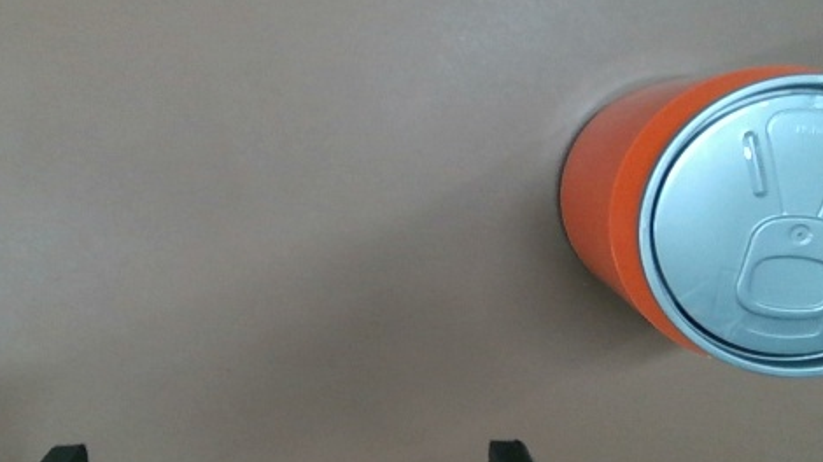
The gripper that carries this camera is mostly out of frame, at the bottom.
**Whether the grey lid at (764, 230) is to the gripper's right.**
yes

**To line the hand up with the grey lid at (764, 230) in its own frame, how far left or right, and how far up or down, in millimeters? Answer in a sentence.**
The gripper should go 247 mm to the right and 23 mm up.

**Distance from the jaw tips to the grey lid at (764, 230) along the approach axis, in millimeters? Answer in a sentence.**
The forward distance from the fingertips along the approach axis to the grey lid at (764, 230) is 204 mm.

